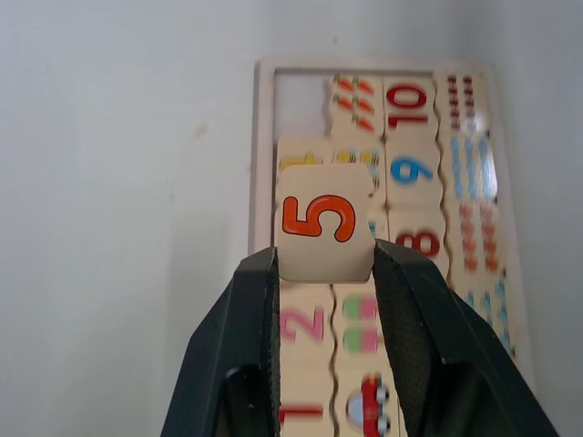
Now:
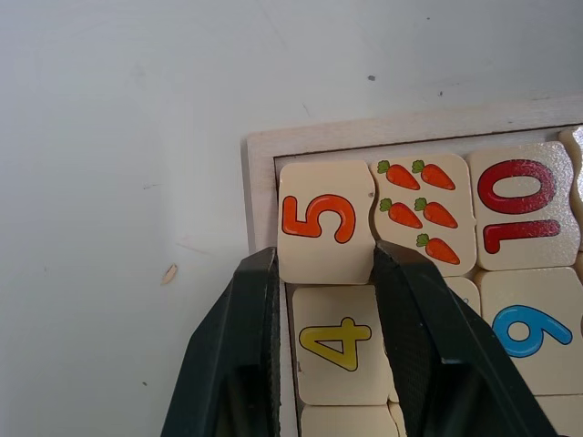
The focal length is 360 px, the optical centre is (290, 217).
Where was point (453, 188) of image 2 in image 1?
[373, 95]
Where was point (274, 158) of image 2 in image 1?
[274, 71]
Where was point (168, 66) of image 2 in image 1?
[217, 15]
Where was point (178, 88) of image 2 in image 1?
[222, 28]
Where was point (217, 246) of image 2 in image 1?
[233, 115]
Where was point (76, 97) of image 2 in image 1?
[155, 24]
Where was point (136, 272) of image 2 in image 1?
[178, 126]
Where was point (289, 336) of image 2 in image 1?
[272, 168]
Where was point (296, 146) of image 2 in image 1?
[288, 66]
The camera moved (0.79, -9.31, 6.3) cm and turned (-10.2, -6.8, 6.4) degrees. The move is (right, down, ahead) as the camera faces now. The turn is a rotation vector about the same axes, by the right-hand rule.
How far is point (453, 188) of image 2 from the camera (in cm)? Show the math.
In image 1: (373, 95)
Lens distortion: small
Without the rotation = (373, 95) rotated by (10.2, 6.8, -6.4) degrees = (409, 0)
Parallax in y = 0 - 188 = -188 px
Pixels from centre = 0 - 217 = -217 px
Depth = (focal length * move down - pixels from centre * move ahead) / parallax = (360 * (-9.31) - (-217) * 6.3) / (-188) = (-3351.6 - (-1367.1)) / (-188) = -1984.5 / (-188) = 10.6 cm
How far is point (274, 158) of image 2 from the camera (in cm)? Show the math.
In image 1: (274, 71)
Lens distortion: small
Without the rotation = (274, 71) rotated by (10.2, 6.8, -6.4) degrees = (296, -9)
Parallax in y = -9 - 158 = -167 px
Pixels from centre = -9 - 217 = -226 px
Depth = (focal length * move down - pixels from centre * move ahead) / parallax = (360 * (-9.31) - (-226) * 6.3) / (-167) = (-3351.6 - (-1423.8)) / (-167) = -1927.8 / (-167) = 11.5 cm
